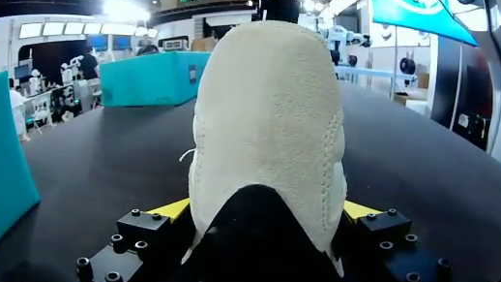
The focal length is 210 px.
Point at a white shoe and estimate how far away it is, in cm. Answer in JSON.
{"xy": [268, 118], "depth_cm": 7.2}
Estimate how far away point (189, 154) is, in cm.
24.4
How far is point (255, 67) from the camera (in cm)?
7.3
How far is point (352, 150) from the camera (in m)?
0.255
